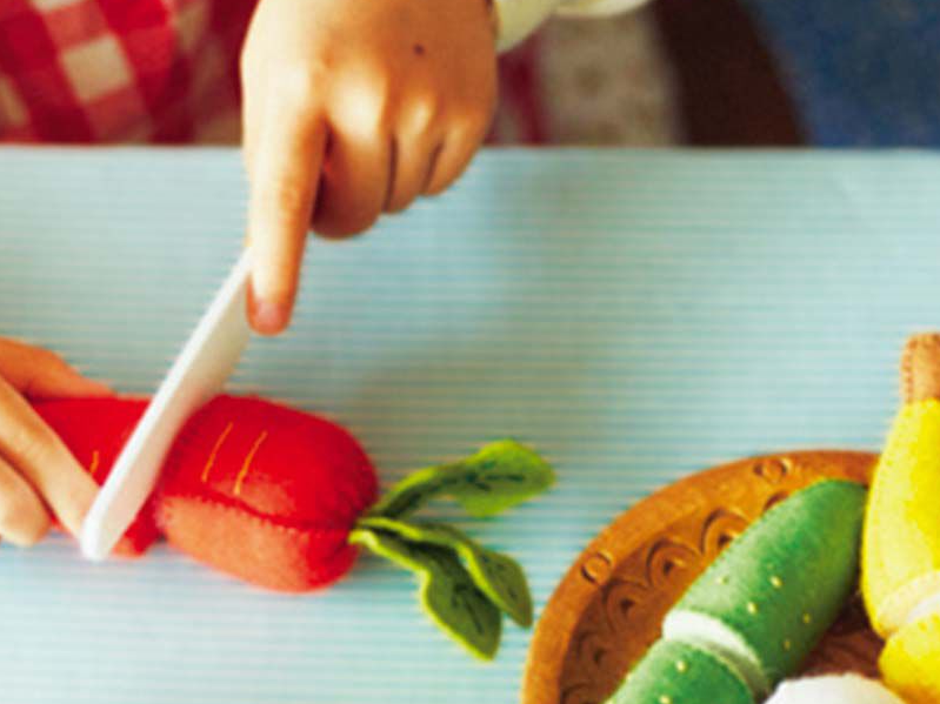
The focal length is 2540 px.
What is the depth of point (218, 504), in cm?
68.0
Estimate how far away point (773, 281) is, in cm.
75.4
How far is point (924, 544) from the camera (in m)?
0.634
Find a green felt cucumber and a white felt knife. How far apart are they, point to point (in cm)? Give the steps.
Green felt cucumber: pixel (702, 686), depth ≈ 62.6 cm
White felt knife: pixel (171, 414), depth ≈ 67.3 cm
Offset across the image ≈ 15.1 cm
Depth offset = 67.3 - 62.6 = 4.7 cm
Distance = sqrt(offset across the image^2 + depth offset^2) = sqrt(15.1^2 + 4.7^2) = 15.8 cm
